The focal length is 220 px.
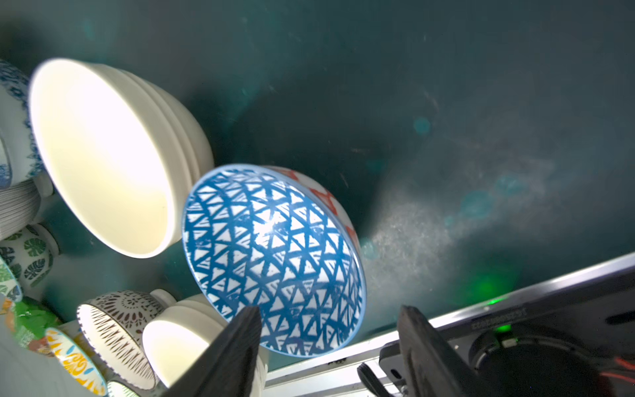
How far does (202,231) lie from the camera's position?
15.0 cm

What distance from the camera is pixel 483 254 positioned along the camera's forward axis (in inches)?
5.61

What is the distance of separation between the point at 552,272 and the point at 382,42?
161mm

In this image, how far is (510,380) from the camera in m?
0.13

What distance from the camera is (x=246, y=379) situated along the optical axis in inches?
3.39

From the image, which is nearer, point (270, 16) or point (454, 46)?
point (454, 46)

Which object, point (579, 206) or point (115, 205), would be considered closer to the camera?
point (579, 206)

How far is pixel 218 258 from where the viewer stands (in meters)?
0.16

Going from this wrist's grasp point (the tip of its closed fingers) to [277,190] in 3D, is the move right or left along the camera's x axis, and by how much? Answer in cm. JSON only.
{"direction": "left", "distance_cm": 2.9}

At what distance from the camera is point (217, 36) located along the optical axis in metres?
0.15

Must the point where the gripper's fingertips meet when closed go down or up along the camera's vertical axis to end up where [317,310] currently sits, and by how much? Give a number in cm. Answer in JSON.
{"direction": "down", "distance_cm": 2.0}

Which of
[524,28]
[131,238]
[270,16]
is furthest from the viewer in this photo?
[131,238]

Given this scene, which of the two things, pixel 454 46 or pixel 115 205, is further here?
pixel 115 205

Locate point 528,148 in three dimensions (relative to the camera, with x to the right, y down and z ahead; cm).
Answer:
(10.9, -2.3, 11.7)

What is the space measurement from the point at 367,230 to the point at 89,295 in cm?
48.2

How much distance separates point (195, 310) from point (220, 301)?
5.0cm

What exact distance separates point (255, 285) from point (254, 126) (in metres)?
0.11

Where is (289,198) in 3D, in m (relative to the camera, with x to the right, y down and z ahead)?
(-0.021, 0.003, 0.150)

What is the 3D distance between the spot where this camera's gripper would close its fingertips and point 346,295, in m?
0.04

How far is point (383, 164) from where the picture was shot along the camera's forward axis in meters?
0.14

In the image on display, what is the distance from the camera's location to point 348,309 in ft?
0.42

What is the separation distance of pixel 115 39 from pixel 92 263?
30.7 centimetres

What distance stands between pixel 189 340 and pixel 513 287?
0.24m

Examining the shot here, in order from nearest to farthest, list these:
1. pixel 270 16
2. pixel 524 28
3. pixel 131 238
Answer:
pixel 524 28 → pixel 270 16 → pixel 131 238

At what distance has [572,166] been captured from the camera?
114 mm

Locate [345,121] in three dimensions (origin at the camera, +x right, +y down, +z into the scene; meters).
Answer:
(0.015, -0.044, 0.143)

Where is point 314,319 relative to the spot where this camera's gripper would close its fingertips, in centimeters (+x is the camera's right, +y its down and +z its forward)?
(-0.5, 2.5, 4.9)
